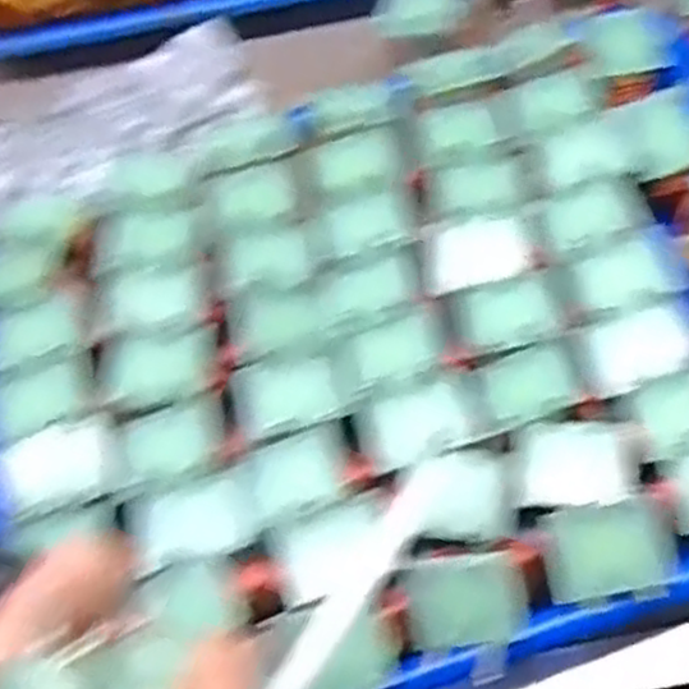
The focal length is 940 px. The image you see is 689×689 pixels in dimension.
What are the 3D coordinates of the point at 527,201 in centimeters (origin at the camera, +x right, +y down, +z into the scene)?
(7.2, -5.6, 36.1)

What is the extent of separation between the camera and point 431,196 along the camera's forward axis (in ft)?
1.219

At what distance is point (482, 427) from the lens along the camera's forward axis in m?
0.330

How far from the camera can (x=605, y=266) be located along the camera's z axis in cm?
34.5

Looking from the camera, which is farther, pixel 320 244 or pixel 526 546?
pixel 320 244

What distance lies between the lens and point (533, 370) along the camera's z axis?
1.107 ft

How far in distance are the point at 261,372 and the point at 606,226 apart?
0.466ft

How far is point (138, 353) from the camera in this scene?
14.80 inches

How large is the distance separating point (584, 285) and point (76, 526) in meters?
0.201

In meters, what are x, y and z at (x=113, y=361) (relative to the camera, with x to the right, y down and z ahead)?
(-0.087, 0.006, 0.379)

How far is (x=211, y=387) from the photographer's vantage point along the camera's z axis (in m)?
0.367

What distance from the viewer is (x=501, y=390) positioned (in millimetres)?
336

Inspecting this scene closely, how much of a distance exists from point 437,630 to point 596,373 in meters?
0.104

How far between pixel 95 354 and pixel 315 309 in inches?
3.44

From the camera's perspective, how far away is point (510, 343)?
34.3 centimetres

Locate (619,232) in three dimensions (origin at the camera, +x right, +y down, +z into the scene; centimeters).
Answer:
(10.6, -4.3, 34.9)

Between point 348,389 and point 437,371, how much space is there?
0.033 metres

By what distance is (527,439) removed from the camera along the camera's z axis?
33.0 centimetres

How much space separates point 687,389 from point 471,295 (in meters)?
0.087

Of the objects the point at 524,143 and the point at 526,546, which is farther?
the point at 524,143
